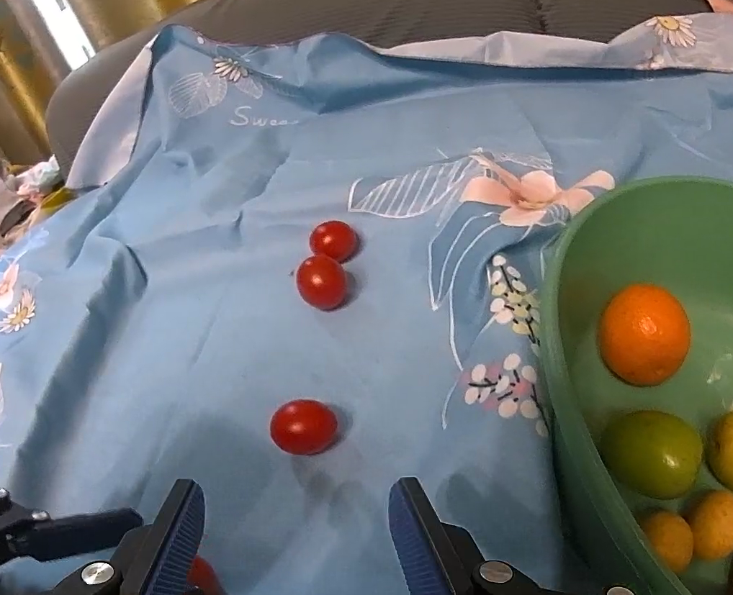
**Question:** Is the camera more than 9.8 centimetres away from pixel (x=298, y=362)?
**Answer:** yes

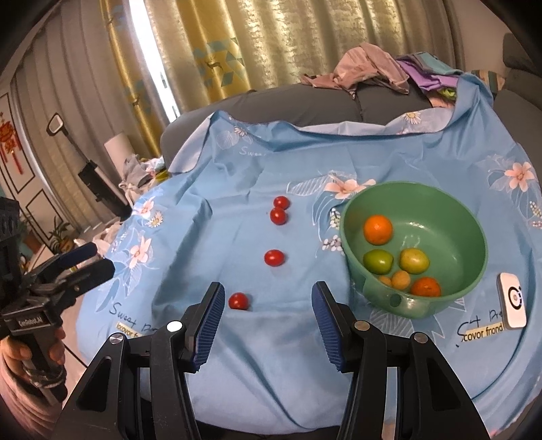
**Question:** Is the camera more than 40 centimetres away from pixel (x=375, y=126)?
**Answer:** yes

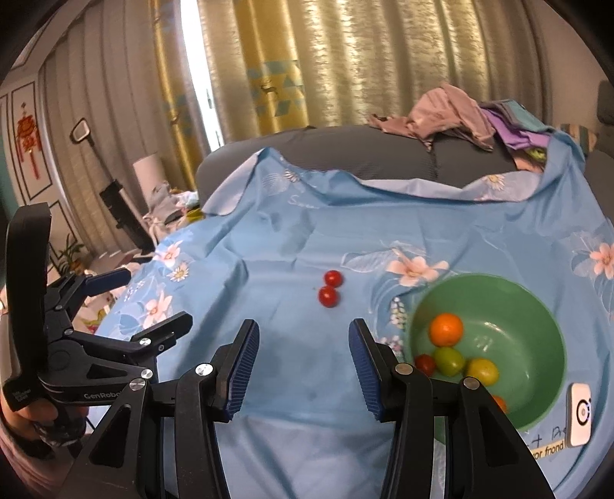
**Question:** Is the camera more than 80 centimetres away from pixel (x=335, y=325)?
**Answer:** no

